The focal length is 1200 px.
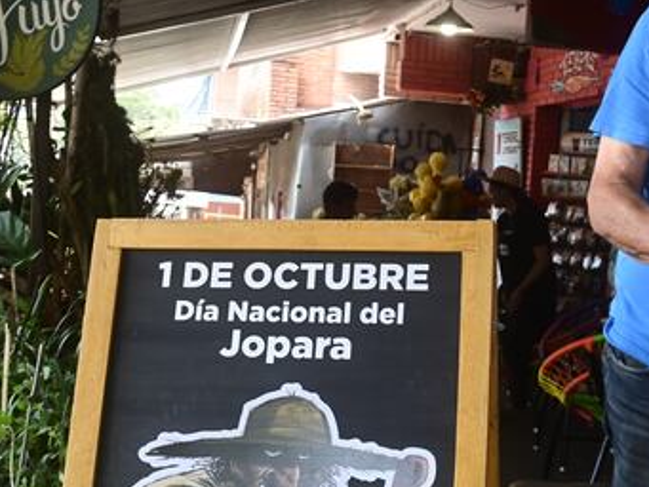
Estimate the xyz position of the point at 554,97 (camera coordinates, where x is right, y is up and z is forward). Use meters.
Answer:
(2.67, 1.68, 13.84)

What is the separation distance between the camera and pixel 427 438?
2063 mm

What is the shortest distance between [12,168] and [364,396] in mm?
3069

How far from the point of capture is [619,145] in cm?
238

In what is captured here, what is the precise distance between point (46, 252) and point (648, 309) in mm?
2935

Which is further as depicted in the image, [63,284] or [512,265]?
[512,265]

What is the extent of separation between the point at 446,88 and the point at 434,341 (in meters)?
13.8

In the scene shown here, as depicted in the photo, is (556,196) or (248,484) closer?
(248,484)

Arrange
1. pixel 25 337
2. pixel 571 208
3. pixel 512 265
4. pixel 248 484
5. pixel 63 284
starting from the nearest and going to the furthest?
pixel 248 484 < pixel 25 337 < pixel 63 284 < pixel 512 265 < pixel 571 208

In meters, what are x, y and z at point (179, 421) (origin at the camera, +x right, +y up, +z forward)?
(-0.26, -0.32, 2.18)

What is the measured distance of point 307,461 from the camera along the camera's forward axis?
6.90 feet

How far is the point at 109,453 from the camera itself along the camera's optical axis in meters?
2.19

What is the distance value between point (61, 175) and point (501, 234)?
172 inches

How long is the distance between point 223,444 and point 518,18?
38.0 ft

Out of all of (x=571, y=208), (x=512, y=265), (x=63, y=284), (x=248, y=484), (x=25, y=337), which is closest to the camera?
(x=248, y=484)

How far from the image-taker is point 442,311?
214cm

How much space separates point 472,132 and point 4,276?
580 inches

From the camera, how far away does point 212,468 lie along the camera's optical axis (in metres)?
2.13

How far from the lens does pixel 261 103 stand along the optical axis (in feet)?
73.4

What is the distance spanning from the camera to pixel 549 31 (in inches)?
303

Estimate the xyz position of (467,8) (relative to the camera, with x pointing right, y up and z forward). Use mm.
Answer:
(1526, 2496, 12862)

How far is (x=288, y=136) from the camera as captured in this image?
69.8ft
